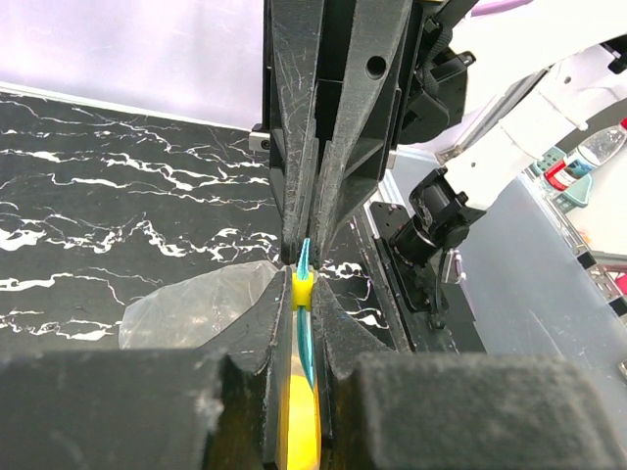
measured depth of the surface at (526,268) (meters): 0.700
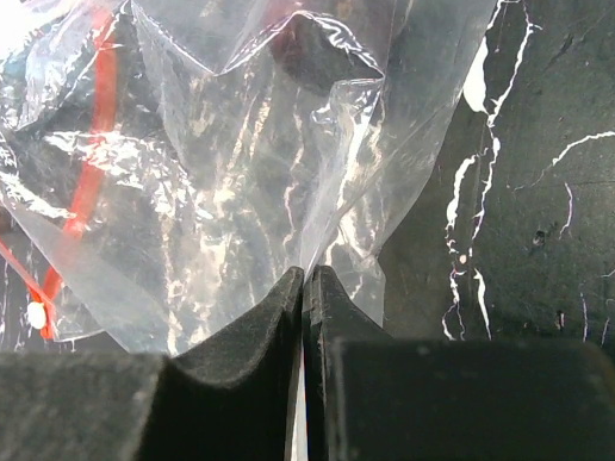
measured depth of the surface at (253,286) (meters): 0.216
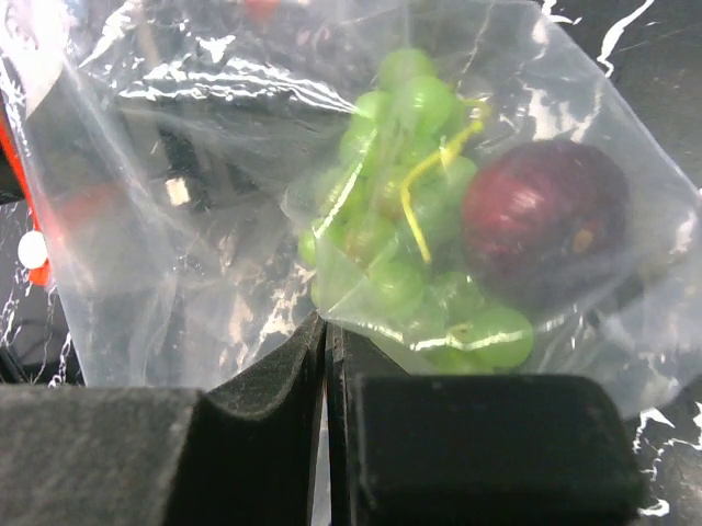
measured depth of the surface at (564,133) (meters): 0.159
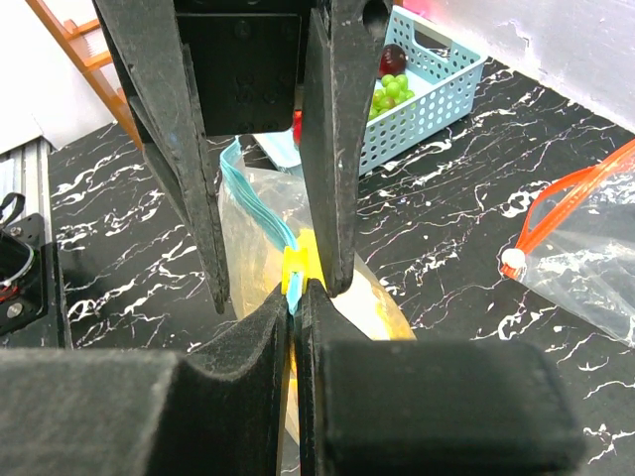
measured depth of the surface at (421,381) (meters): 0.034
